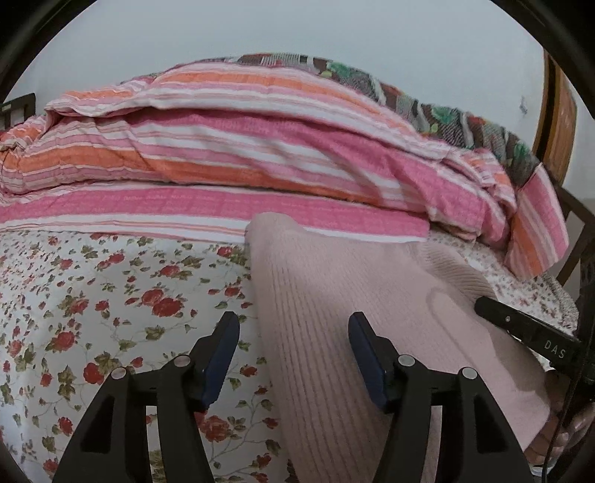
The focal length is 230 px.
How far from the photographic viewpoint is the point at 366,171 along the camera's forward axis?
308 mm

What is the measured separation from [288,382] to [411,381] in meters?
0.067

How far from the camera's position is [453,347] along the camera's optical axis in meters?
0.123

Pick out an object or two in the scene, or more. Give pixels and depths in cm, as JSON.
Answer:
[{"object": "pale pink ribbed knit garment", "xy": [334, 308], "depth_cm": 14.4}, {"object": "floral bedsheet", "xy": [111, 297], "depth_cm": 15.4}, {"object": "patterned quilt", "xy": [441, 122], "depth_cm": 40.3}]

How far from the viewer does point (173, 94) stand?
217mm

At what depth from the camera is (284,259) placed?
18.6 cm

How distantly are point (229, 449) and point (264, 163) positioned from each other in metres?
0.310

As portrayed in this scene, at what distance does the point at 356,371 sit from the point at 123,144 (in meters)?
0.379

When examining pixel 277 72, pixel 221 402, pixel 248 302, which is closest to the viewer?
pixel 221 402

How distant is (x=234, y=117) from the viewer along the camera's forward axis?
25.6 cm

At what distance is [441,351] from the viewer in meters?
0.120

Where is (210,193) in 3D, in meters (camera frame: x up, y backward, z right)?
(0.093, -0.303, -0.120)

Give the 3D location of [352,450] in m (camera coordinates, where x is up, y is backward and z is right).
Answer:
(-0.083, -0.070, 0.025)

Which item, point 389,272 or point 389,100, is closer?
point 389,272

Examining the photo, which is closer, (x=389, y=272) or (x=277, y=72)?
(x=389, y=272)

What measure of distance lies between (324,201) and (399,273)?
0.602ft

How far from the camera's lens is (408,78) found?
39.3 centimetres

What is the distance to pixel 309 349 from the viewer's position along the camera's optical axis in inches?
4.68
